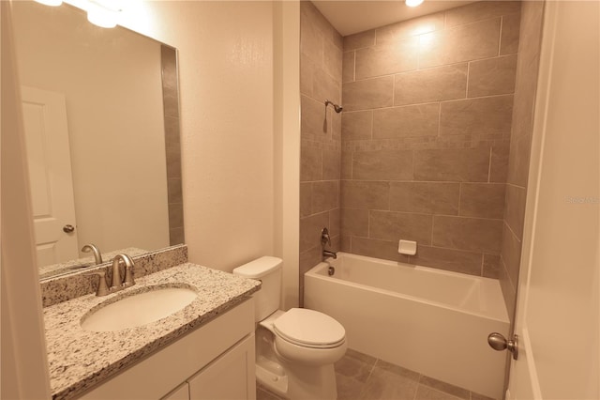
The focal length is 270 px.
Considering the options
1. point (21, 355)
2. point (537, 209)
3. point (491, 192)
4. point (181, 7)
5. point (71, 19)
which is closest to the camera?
point (21, 355)

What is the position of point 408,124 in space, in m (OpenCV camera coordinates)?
(0.98, -0.68, 2.43)

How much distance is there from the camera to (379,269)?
2641 mm

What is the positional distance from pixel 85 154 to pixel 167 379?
0.93 metres

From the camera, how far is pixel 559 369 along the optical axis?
0.42 meters

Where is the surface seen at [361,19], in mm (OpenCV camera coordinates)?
(539, -1583, 2365)

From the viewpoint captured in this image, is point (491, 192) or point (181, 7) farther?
point (491, 192)

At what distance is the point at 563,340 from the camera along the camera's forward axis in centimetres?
41

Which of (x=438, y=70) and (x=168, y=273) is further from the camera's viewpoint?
(x=438, y=70)

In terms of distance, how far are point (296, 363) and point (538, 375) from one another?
1351 mm

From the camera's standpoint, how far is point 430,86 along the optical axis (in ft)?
7.60

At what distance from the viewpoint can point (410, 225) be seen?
2.52 meters

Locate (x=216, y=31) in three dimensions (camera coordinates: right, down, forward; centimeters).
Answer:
(-49, -97, 156)

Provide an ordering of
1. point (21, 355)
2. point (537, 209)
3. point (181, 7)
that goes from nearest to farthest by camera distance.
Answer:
point (21, 355)
point (537, 209)
point (181, 7)

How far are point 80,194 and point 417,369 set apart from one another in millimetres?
2268

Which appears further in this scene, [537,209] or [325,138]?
[325,138]

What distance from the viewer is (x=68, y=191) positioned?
1072mm

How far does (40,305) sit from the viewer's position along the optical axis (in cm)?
29

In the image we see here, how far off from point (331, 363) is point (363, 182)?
1662 mm

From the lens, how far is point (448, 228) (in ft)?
7.77

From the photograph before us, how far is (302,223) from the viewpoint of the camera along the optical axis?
85.8 inches

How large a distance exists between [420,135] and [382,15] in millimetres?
1072

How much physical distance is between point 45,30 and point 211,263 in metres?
1.26
